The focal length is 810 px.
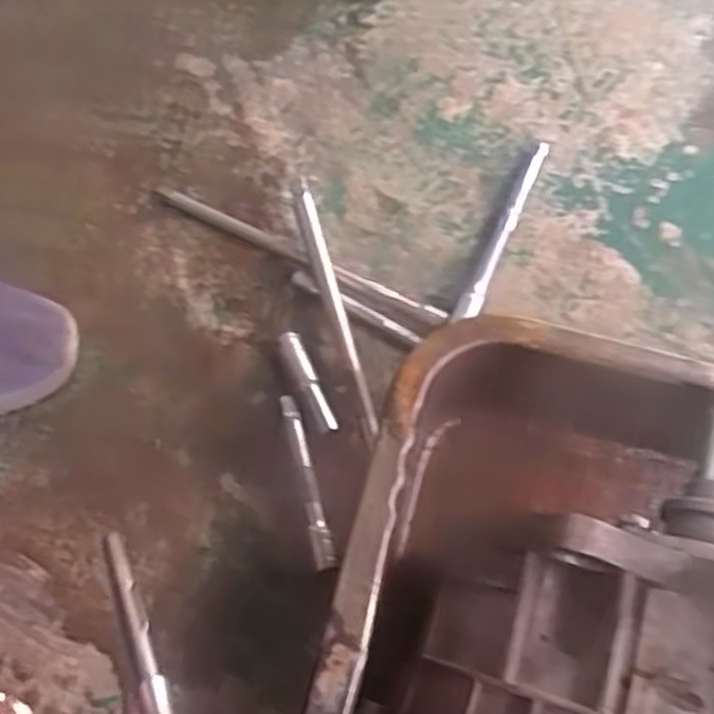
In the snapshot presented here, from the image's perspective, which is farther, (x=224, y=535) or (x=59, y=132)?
(x=59, y=132)

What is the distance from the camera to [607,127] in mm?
684

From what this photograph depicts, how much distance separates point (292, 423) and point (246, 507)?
6.6cm

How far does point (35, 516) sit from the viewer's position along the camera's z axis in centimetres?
54.0

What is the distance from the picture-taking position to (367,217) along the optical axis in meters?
0.648

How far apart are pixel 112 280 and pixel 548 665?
42.0 cm

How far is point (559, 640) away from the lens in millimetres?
381

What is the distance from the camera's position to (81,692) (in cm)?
50.1

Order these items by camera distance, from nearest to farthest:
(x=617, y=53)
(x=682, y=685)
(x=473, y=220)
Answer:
(x=682, y=685) → (x=473, y=220) → (x=617, y=53)

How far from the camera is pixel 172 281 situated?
0.621 meters

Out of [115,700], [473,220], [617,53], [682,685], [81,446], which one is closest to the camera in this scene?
[682,685]

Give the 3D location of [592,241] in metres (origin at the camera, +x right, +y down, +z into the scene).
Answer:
(0.181, -0.089, 0.641)

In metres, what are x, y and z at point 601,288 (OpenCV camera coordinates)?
(0.182, -0.051, 0.623)

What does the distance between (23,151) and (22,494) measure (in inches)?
11.78

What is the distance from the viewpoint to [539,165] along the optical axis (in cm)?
65.1

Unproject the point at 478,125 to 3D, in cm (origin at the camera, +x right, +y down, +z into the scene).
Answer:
(9.9, -19.1, 68.2)

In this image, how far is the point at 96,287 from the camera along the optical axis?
0.615 meters

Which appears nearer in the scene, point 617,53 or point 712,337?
point 712,337

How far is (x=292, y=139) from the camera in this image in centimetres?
67.8

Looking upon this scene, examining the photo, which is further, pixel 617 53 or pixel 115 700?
pixel 617 53

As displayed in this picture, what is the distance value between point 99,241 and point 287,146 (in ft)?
0.564

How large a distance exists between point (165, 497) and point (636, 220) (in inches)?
16.35

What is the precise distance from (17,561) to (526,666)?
34.3cm
